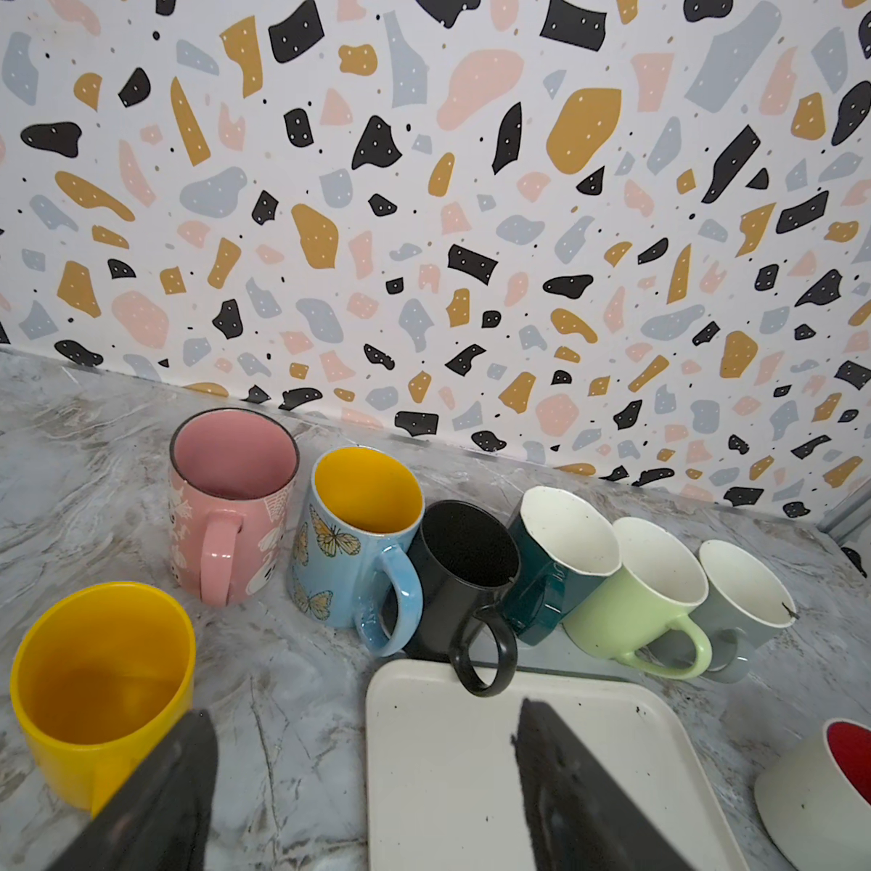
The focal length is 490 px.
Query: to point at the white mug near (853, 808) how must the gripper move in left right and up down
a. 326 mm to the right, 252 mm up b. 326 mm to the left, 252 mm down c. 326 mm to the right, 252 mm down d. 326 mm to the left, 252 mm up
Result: c
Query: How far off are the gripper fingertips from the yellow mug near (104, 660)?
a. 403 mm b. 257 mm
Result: b
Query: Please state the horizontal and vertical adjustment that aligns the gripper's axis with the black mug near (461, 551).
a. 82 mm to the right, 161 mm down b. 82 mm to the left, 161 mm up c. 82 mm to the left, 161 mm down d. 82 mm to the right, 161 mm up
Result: a
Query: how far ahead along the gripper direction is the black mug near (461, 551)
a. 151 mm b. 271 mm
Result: b
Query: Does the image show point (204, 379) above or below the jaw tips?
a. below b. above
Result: b
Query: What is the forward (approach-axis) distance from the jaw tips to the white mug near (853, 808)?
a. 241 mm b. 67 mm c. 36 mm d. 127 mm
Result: d
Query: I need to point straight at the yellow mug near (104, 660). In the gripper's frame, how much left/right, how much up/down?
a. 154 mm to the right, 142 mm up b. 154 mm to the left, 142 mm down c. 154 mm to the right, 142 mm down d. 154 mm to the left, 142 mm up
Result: b
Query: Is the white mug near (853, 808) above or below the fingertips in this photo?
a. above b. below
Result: b
